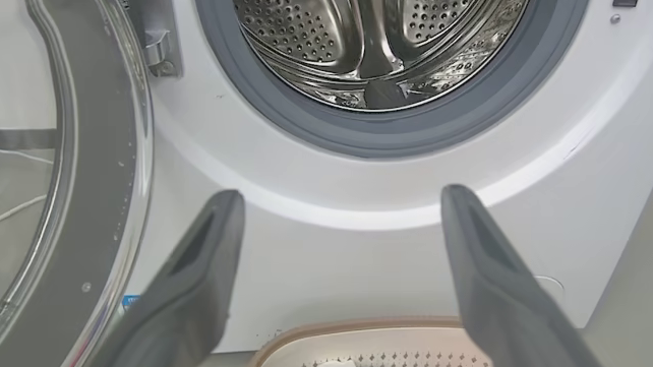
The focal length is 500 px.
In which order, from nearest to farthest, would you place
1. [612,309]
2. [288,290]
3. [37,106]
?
1. [37,106]
2. [288,290]
3. [612,309]

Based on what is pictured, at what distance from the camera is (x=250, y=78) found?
1.492 ft

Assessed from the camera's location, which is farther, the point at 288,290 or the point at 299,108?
the point at 288,290

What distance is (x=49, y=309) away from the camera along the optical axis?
0.332 metres

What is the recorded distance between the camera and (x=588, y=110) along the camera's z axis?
0.482 meters

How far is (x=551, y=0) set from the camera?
0.429 metres

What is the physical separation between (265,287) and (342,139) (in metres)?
0.202

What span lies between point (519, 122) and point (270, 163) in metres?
0.255

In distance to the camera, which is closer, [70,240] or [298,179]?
[70,240]

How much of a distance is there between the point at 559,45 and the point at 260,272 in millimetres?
390

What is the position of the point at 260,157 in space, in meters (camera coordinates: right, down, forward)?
(-0.065, -0.026, 0.501)

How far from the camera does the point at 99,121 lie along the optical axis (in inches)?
12.55

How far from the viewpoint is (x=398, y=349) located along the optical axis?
0.558 meters

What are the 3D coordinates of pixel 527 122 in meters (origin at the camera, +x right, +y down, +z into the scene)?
(0.203, -0.062, 0.490)

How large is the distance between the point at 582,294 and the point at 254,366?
0.422 metres

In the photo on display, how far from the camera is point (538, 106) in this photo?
0.481 m

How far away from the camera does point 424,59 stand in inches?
32.05

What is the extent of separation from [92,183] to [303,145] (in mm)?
210

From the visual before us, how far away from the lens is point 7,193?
0.977 ft

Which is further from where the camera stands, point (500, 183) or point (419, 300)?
point (419, 300)

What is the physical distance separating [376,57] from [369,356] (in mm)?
495

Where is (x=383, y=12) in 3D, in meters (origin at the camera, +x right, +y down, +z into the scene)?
(0.092, -0.278, 0.796)

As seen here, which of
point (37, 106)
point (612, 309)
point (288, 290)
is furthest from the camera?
point (612, 309)
